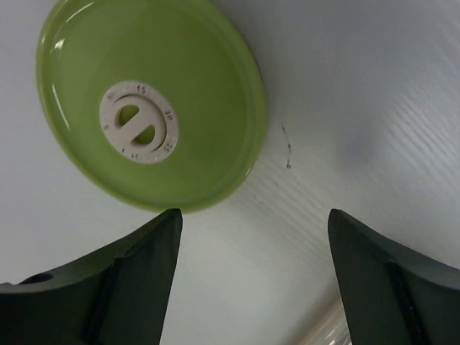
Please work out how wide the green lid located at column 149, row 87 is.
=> approx. 11 cm
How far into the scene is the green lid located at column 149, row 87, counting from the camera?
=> approx. 16 cm
